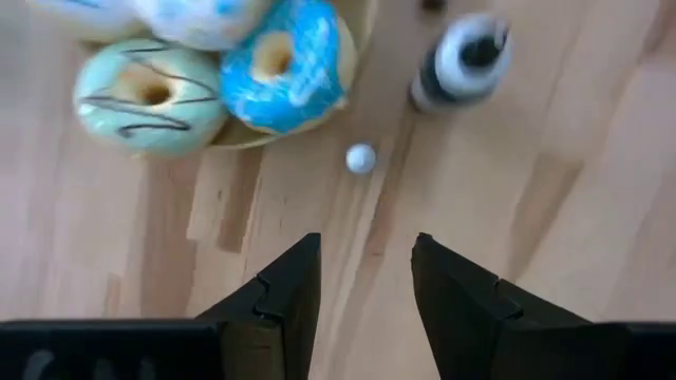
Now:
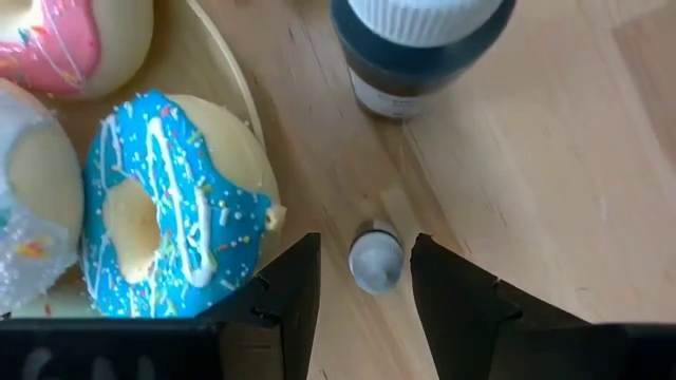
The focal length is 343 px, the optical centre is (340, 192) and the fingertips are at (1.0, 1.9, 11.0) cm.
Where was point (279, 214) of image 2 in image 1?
[343, 103]
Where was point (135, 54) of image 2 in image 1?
out of view
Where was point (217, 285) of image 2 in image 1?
[300, 113]
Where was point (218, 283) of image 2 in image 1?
[301, 112]
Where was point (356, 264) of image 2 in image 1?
[350, 155]
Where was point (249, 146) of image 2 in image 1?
[352, 63]
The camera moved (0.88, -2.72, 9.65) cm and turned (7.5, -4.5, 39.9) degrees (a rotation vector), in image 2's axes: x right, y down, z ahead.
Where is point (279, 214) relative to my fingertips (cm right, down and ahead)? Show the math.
Same point in image 1: (343, 103)
Lens distortion: small
Without the rotation = (343, 103) rotated by (-7.5, 4.5, -39.9) degrees = (326, 156)
Shift in y = 156 − 214 = -58 px
Pixels from centre = 156 − 192 = -36 px
Depth = (focal length × move down − pixels from centre × move ahead) ÷ shift = (343 × (-2.72) − (-36) × 9.65) ÷ (-58) = (-932.96 − (-347.4)) ÷ (-58) = -585.56 ÷ (-58) = 10.1 cm
Right of the camera = (x − centre x) × depth ÷ focal length = (279 − 340) × 10.1 ÷ 343 = -1.8 cm
Down from the camera = (y − centre y) × depth ÷ focal length = (214 − 192) × 10.1 ÷ 343 = 0.6 cm
Offset = (right, down, depth) − fingertips = (-1.8, 0.6, 10.1) − (1.0, 1.9, 11.0) = (-2.8, -1.3, -0.9) cm
Would the fingertips close on that exact spot? maybe
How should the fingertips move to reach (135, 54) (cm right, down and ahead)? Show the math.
Same point in image 1: out of view, so can't triangulate
Estimated depth ≈ 12.1 cm
Right of the camera = (x − centre x) × depth ÷ focal length = (135 − 340) × 12.1 ÷ 343 = -7.2 cm
Down from the camera = (y − centre y) × depth ÷ focal length = (54 − 192) × 12.1 ÷ 343 = -4.9 cm
Offset = (right, down, depth) − fingertips = (-7.2, -4.9, 12.1) − (1.0, 1.9, 11.0) = (-8.2, -6.8, 1.1) cm
Would the fingertips close on that exact spot? no
